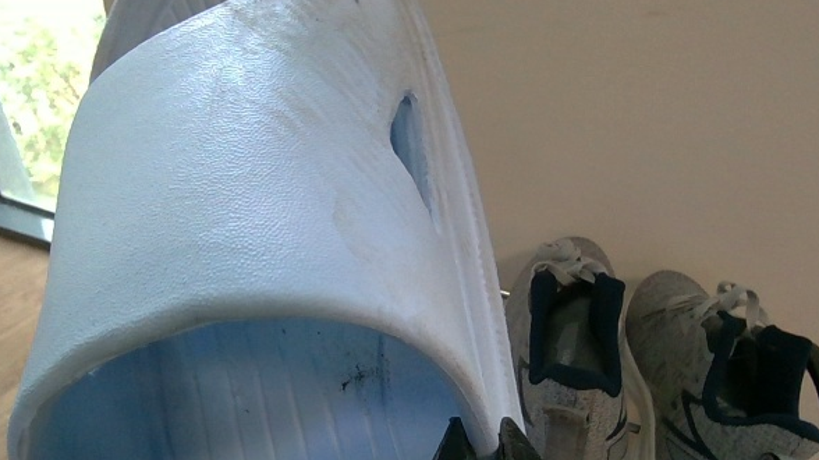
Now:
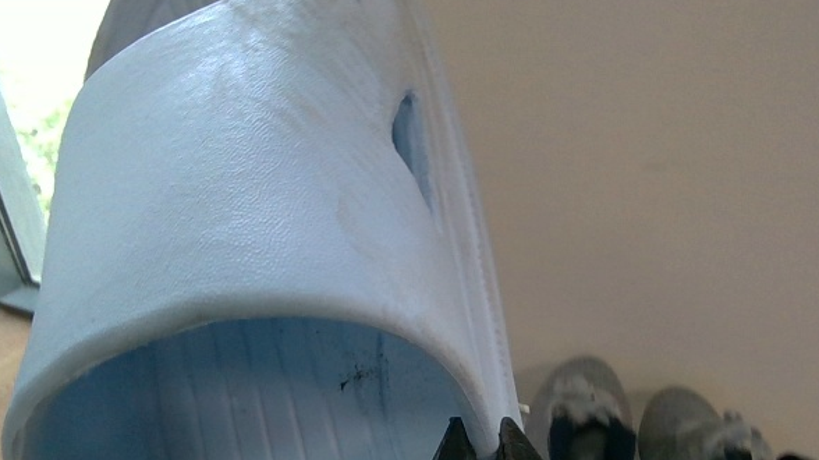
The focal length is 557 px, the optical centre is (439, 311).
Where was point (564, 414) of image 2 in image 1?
[546, 270]
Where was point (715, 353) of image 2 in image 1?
[710, 231]
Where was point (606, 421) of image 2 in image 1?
[591, 279]
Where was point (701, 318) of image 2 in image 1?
[697, 191]
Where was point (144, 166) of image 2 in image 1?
moved
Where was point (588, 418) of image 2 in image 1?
[572, 279]
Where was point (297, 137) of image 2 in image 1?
moved
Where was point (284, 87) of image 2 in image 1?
moved
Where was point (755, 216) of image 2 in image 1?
[763, 68]
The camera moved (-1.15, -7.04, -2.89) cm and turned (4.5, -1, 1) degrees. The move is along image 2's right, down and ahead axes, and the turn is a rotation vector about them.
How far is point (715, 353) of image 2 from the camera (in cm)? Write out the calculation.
Same point in image 1: (710, 231)
Lens distortion: small
Without the rotation = (710, 231) rotated by (-4.5, 1, -1) degrees = (719, 270)
Disparity in y = 270 - 353 = -83 px
Pixels from centre = 270 - 311 = -41 px
Depth = (focal length * move down - pixels from centre * move ahead) / disparity = (557 * (-7.04) - (-41) * (-2.89)) / (-83) = (-3921.28 - 118.49) / (-83) = -4039.77 / (-83) = 48.7 cm
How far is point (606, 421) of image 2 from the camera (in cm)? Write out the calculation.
Same point in image 1: (591, 279)
Lens distortion: small
Without the rotation = (591, 279) rotated by (-4.5, 1, -1) degrees = (601, 320)
Disparity in y = 320 - 421 = -101 px
Pixels from centre = 320 - 311 = 9 px
Depth = (focal length * move down - pixels from centre * move ahead) / disparity = (557 * (-7.04) - 9 * (-2.89)) / (-101) = (-3921.28 - (-26.01)) / (-101) = -3895.27 / (-101) = 38.6 cm
